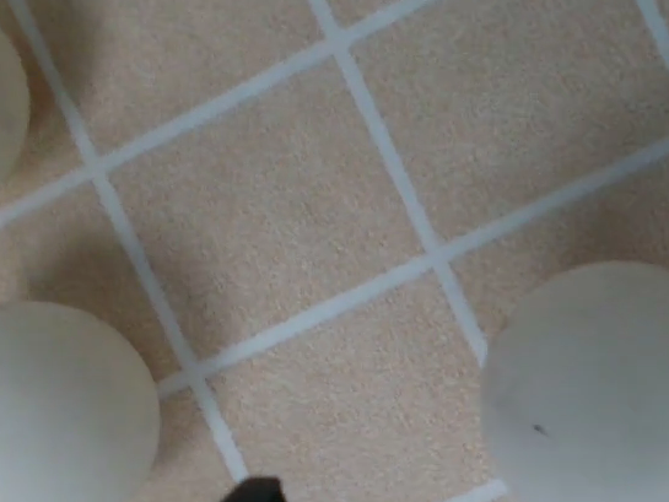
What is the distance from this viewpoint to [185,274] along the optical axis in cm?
19.5

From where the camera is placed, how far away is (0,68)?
0.596 ft

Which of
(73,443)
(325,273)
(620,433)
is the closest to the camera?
(620,433)

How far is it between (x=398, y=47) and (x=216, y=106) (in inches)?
1.28

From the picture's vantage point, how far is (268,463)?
192 mm

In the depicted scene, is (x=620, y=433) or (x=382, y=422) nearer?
(x=620, y=433)

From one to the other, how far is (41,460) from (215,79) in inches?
2.66

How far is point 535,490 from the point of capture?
0.144m

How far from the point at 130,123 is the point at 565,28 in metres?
0.075

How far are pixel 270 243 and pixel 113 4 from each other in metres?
0.048

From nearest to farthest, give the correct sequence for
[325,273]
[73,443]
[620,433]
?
[620,433] → [73,443] → [325,273]

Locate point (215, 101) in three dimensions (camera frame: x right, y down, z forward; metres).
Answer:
(-0.019, -0.025, 0.191)

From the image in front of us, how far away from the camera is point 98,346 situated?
0.177 m

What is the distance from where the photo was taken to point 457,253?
0.591 ft

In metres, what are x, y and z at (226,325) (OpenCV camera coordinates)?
(-0.018, 0.013, 0.193)

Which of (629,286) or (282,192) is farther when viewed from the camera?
(282,192)

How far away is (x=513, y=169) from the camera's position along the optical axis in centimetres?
17.6

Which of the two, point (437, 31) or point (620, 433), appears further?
point (437, 31)

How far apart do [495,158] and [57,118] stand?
76 mm

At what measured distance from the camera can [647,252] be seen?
0.559 ft

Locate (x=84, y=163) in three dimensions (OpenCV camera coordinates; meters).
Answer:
(-0.042, -0.015, 0.199)

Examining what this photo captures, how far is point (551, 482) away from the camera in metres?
0.141

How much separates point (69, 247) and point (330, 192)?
0.048 metres
